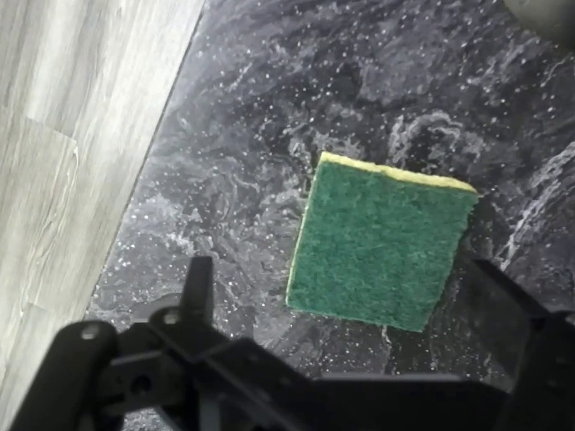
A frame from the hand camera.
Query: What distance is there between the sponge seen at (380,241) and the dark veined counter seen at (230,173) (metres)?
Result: Approximately 0.079 metres.
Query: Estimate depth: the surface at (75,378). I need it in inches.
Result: It's roughly 3.5 inches from the lens.
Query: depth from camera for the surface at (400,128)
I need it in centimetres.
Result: That's 21.2 centimetres.
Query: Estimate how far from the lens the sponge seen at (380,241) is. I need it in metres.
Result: 0.217 metres from the camera.
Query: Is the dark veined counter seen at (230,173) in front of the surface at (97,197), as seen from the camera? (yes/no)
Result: Yes
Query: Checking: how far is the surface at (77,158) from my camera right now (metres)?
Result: That's 1.231 metres.
